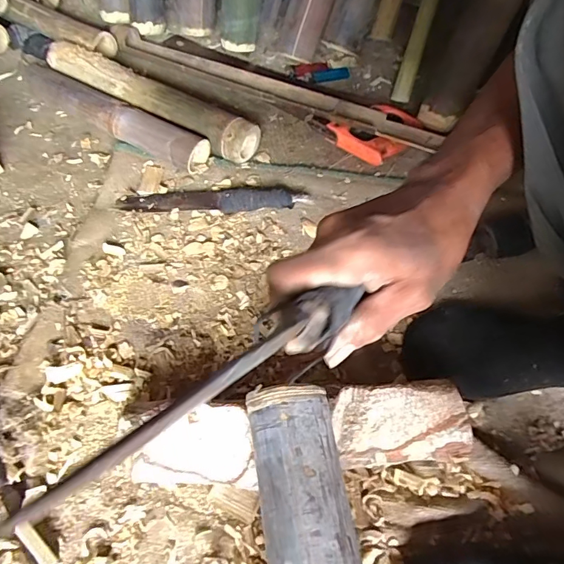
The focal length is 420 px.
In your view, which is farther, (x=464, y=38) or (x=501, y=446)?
(x=464, y=38)

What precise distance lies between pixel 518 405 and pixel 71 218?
1.995 feet

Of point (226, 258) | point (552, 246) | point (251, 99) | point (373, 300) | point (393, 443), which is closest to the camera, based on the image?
point (373, 300)

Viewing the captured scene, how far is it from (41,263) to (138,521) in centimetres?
34.8

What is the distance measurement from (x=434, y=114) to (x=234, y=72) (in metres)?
0.334

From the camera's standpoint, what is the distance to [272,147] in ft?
2.227

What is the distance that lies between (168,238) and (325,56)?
488 mm

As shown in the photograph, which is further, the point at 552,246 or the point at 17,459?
the point at 17,459

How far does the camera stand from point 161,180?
62.1 cm

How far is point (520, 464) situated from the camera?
465mm

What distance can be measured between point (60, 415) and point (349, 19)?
29.13 inches

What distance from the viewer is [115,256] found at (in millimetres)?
554

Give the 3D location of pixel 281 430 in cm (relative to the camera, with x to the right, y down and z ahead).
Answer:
(-0.3, 12.1, 35.8)

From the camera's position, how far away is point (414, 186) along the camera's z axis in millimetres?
302

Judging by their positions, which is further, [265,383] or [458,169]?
[265,383]

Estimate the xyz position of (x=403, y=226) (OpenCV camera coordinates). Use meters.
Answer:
(0.071, -0.035, 0.265)

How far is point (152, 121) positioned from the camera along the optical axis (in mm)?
615

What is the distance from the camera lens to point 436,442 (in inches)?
16.32

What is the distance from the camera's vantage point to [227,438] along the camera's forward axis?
409mm

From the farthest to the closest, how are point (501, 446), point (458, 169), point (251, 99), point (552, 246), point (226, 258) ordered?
point (251, 99) > point (226, 258) > point (501, 446) > point (552, 246) > point (458, 169)

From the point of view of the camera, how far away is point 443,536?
0.430 metres

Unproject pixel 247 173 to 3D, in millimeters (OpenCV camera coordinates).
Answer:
(-55, -167, 637)

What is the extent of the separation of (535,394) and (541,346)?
0.200 ft
